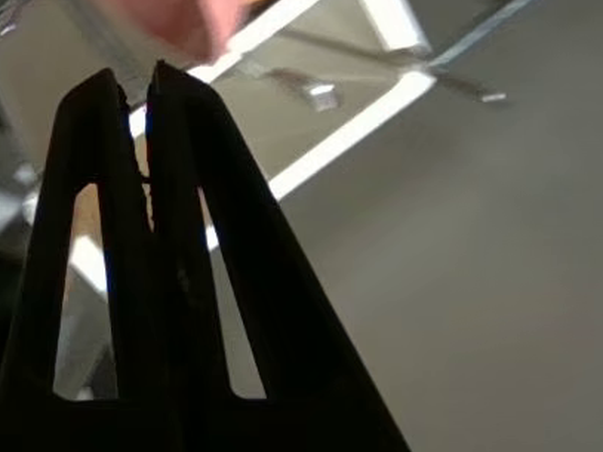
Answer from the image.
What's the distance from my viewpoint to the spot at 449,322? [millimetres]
392 mm
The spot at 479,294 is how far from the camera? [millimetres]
394 mm
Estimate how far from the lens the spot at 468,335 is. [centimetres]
38.5 cm
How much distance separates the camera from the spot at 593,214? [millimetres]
400 mm
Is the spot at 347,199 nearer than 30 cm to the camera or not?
no
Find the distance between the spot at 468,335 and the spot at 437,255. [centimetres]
4.2 cm
